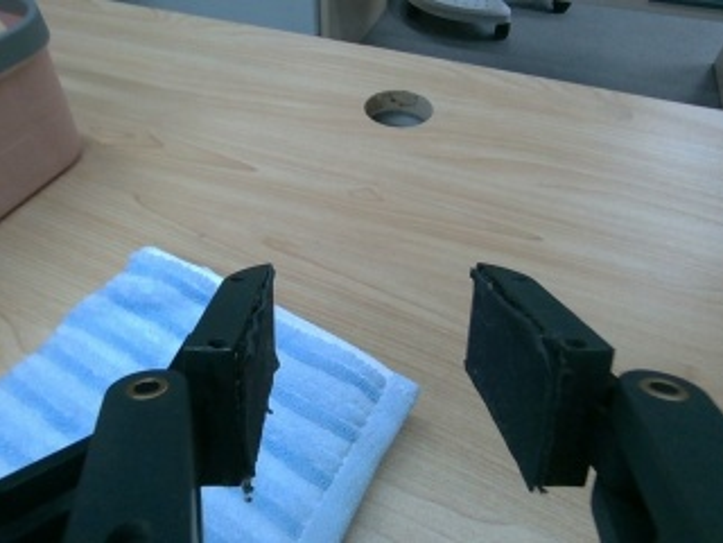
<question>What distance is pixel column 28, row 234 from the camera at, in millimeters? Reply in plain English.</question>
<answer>The camera sees pixel column 28, row 234 at a depth of 266 millimeters.</answer>
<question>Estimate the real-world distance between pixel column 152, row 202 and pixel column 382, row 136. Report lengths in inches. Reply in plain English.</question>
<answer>The vector from pixel column 152, row 202 to pixel column 382, row 136 has a length of 6.1 inches.</answer>
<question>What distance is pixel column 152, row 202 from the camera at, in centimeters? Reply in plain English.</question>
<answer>Along the camera's viewing axis, pixel column 152, row 202 is 28.5 centimeters out.</answer>
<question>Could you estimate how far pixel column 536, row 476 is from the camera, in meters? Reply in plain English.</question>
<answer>Seen from the camera, pixel column 536, row 476 lies at a depth of 0.077 meters.</answer>
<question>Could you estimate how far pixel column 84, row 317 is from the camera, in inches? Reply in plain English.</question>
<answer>Along the camera's viewing axis, pixel column 84, row 317 is 8.3 inches out.</answer>
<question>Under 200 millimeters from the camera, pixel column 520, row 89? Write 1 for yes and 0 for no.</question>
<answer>0</answer>
